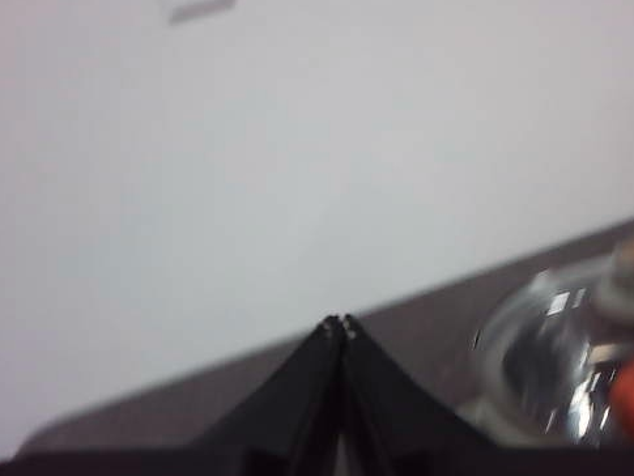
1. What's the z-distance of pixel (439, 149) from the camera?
It's roughly 83.2 cm from the lens.
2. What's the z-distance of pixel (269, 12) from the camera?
It's roughly 73.9 cm from the lens.
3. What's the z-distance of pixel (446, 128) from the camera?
It's roughly 82.6 cm from the lens.
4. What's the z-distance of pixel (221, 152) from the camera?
It's roughly 76.4 cm from the lens.
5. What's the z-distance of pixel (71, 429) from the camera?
It's roughly 76.7 cm from the lens.
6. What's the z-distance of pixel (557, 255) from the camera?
It's roughly 86.4 cm from the lens.
